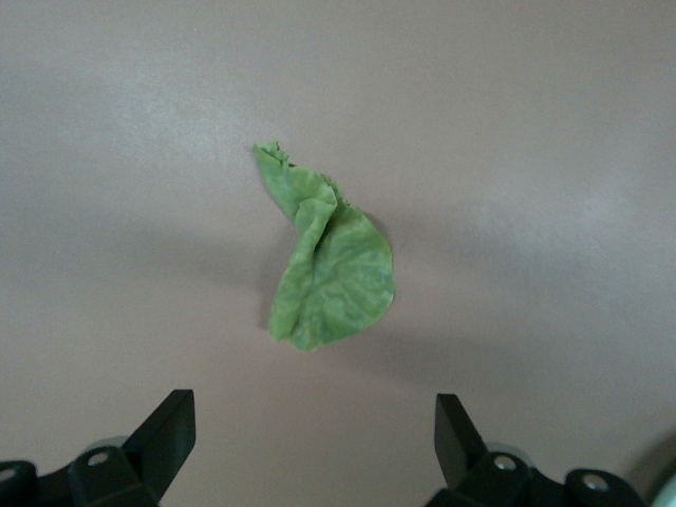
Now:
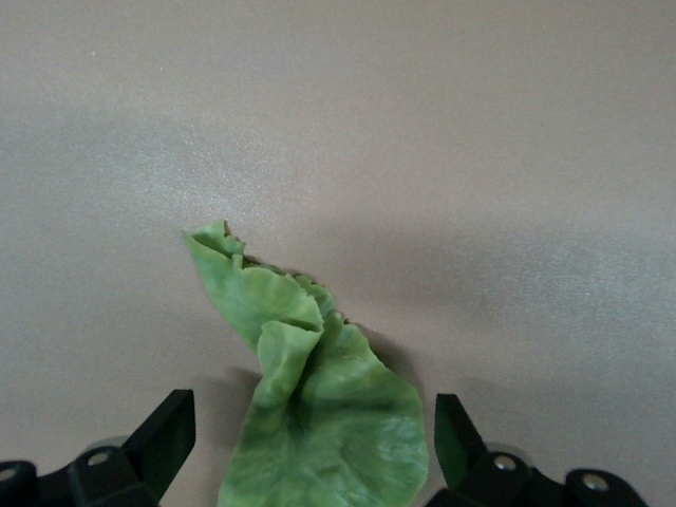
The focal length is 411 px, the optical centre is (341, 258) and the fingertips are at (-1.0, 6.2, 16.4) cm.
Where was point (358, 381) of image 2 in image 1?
[357, 233]
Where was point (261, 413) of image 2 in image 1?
[299, 252]
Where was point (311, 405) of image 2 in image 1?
[327, 250]
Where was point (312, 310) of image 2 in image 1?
[330, 194]
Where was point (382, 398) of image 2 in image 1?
[370, 248]
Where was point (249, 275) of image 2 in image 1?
[295, 171]
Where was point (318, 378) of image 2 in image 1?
[333, 234]
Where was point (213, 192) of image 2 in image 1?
[270, 123]
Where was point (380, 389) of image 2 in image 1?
[369, 240]
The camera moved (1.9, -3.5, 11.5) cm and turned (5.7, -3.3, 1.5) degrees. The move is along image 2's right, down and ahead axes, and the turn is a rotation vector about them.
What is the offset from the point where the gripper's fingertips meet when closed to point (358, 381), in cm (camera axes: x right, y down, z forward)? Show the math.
In image 1: (357, 233)
Lens distortion: small
With the camera's turn undone = (357, 233) rotated by (-5.7, 3.3, -1.5) degrees = (381, 273)
Disparity in y = 273 - 381 = -108 px
Pixels from centre = 273 - 258 = 15 px
Depth = (focal length × move down - pixels from centre × move ahead) / disparity = (411 × (-3.5) - 15 × 11.5) / (-108) = (-1438.5 - 172.5) / (-108) = -1611 / (-108) = 14.9 cm
Right of the camera = (x - centre x) × depth / focal length = (358 - 341) × 14.9 / 411 = 0.6 cm
Down from the camera = (y - centre y) × depth / focal length = (381 - 258) × 14.9 / 411 = 4.5 cm
From the fingertips = (right, down, depth) - fingertips = (0.6, 4.5, 14.9) - (-1.0, 6.2, 16.4) = (1.6, -1.7, -1.5) cm
Between the fingers? no
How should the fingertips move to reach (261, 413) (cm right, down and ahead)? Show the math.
In image 1: (299, 252)
Lens distortion: small
With the camera's turn undone = (299, 252) rotated by (-5.7, 3.3, -1.5) degrees = (323, 294)
Disparity in y = 294 - 413 = -119 px
Pixels from centre = 294 - 258 = 36 px
Depth = (focal length × move down - pixels from centre × move ahead) / disparity = (411 × (-3.5) - 36 × 11.5) / (-119) = (-1438.5 - 414) / (-119) = -1852.5 / (-119) = 15.6 cm
Right of the camera = (x - centre x) × depth / focal length = (261 - 341) × 15.6 / 411 = -3.0 cm
Down from the camera = (y - centre y) × depth / focal length = (413 - 258) × 15.6 / 411 = 5.9 cm
From the fingertips = (right, down, depth) - fingertips = (-3.0, 5.9, 15.6) - (-1.0, 6.2, 16.4) = (-2.0, -0.3, -0.8) cm
Between the fingers? yes
